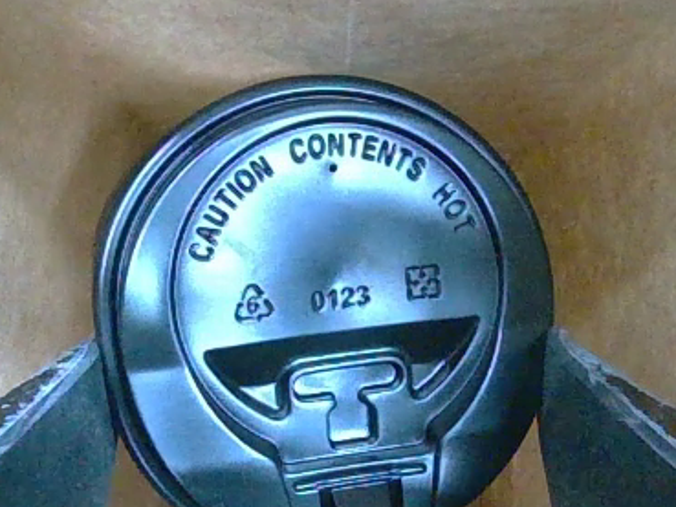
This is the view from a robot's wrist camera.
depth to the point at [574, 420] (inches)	4
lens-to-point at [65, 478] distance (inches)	3
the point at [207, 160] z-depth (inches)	5
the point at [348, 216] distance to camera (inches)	5
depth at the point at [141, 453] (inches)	5
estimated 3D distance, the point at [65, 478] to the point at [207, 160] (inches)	2
